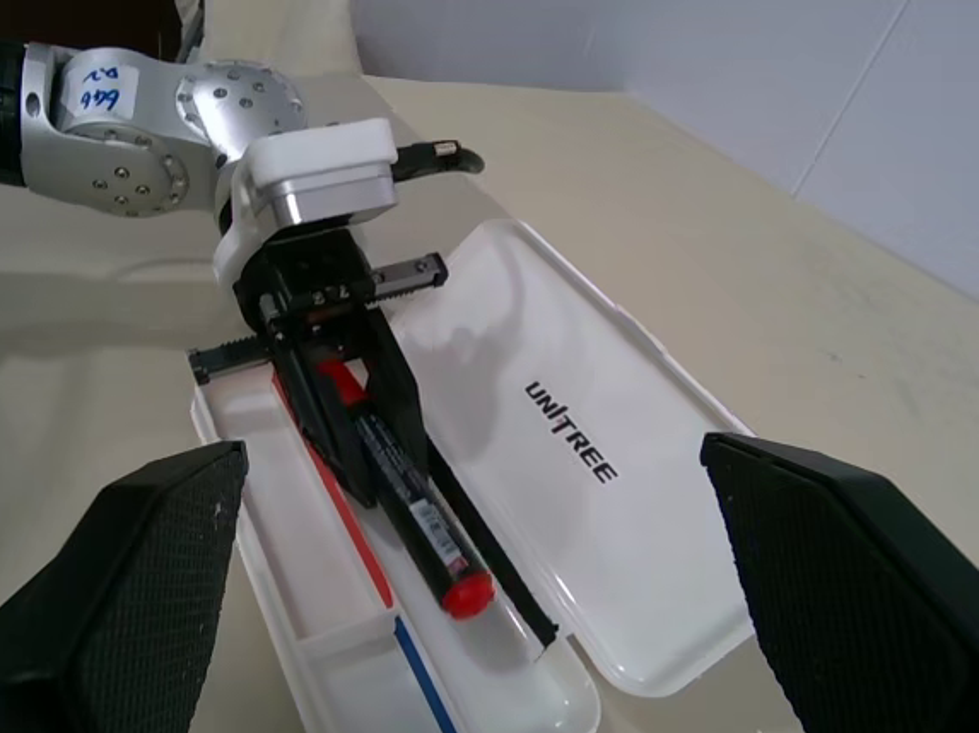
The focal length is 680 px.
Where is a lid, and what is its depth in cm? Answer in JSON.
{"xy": [566, 419], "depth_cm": 28.1}
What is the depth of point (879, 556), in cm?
6.5
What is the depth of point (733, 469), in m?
0.095
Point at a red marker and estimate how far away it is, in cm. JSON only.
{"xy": [460, 581], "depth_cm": 19.6}
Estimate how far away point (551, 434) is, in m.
0.282
